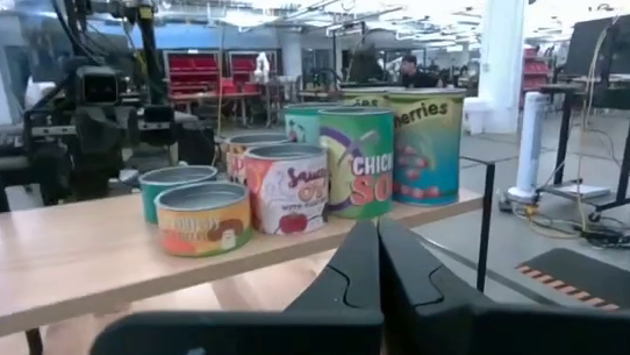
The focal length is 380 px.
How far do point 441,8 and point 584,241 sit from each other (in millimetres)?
2730

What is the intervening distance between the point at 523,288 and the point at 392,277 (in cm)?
203.2

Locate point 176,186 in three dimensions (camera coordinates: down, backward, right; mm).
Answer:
(8, -324, -118)

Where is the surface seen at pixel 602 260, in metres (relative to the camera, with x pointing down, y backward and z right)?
(0.457, -1.987, 1.590)

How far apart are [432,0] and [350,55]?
1021mm

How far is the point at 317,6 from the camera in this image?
145.69 inches

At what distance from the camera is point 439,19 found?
12.740 feet

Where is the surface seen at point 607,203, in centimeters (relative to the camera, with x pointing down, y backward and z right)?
(18.7, -261.7, 213.3)

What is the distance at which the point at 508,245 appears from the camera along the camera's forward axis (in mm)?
2198

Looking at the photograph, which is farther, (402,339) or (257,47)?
(257,47)

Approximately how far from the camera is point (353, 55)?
3909 millimetres

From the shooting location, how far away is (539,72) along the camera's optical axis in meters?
3.746

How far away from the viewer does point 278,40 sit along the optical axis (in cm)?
374.3

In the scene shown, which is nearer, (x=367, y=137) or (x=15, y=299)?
(x=15, y=299)

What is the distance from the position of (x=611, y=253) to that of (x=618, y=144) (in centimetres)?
166.3

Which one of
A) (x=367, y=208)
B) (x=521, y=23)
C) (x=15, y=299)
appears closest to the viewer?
(x=15, y=299)

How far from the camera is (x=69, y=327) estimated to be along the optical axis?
423 mm

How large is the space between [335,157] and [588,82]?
3.167 m

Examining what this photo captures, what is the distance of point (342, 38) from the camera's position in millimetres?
3895

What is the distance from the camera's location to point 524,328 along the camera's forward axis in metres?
0.034

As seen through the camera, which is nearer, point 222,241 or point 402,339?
point 402,339

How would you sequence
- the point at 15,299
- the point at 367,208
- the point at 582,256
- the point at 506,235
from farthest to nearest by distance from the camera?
1. the point at 506,235
2. the point at 582,256
3. the point at 367,208
4. the point at 15,299

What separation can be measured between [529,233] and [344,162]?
8.124ft
